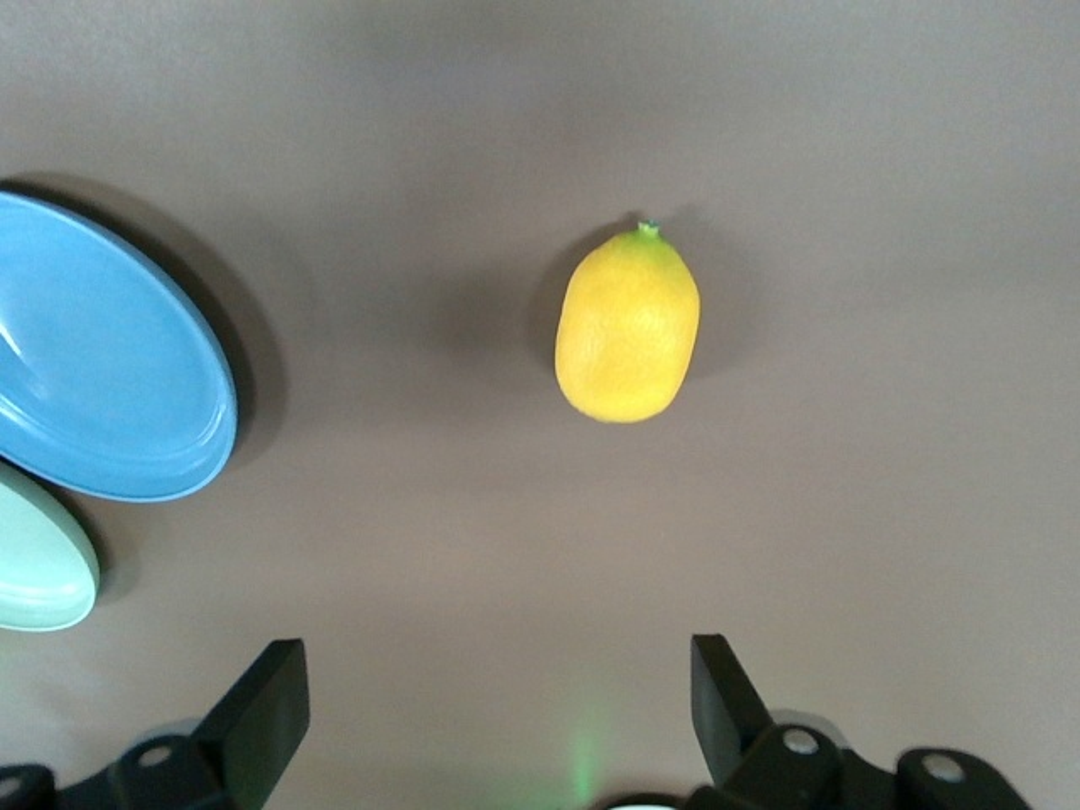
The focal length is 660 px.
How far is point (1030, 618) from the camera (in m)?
0.400
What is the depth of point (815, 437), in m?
0.346
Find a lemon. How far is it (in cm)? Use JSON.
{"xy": [628, 328], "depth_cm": 26.1}
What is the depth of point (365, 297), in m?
0.335
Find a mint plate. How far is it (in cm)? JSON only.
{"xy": [36, 566], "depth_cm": 50.8}
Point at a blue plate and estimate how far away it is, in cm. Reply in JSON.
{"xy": [100, 355], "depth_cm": 37.3}
